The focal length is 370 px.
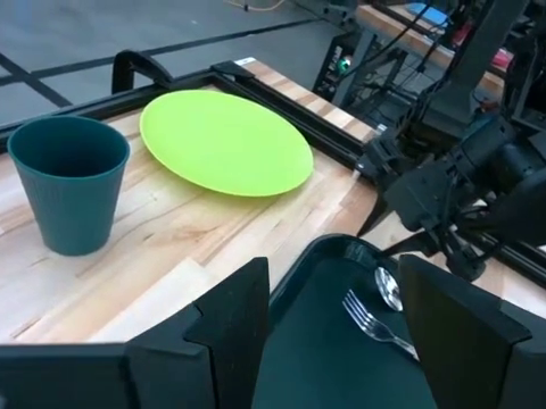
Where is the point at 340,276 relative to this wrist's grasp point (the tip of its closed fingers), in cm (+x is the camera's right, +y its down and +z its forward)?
(6.2, 6.5, 32.2)

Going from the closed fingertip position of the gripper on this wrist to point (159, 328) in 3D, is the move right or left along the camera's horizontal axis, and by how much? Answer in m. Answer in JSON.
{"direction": "left", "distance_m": 0.038}

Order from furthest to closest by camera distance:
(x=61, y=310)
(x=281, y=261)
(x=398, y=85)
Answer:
1. (x=398, y=85)
2. (x=281, y=261)
3. (x=61, y=310)

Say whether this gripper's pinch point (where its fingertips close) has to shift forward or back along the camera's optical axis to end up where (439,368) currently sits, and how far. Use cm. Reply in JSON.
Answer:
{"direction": "back", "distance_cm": 3.0}

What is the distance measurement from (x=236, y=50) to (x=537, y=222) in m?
3.098

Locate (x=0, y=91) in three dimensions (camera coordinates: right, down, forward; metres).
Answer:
(-1.257, -0.524, 1.789)

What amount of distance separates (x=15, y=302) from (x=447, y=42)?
191.7 cm

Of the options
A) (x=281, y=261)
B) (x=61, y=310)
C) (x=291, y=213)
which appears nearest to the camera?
(x=61, y=310)

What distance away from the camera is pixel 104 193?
310 millimetres

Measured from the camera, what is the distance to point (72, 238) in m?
0.333

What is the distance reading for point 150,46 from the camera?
260.9 centimetres

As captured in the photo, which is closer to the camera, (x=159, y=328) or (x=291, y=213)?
(x=159, y=328)

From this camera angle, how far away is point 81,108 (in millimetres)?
494

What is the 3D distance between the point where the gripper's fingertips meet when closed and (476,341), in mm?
48

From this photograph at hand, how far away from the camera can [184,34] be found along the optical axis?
2.940 metres

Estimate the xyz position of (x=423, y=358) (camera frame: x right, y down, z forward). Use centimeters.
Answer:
(3.7, 3.8, 8.6)

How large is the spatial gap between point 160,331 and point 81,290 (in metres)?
0.310

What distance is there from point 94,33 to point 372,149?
2656mm

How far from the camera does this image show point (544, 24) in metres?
0.300

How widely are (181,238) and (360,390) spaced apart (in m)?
0.237

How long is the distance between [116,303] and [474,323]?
32.6cm

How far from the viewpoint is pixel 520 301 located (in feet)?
1.641

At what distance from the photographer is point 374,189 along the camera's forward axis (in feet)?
1.965

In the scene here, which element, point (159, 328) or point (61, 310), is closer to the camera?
point (159, 328)

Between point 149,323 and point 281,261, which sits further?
point 281,261

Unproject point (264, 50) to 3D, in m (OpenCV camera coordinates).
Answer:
(-0.071, -1.358, 3.265)

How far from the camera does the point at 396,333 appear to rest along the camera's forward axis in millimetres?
394
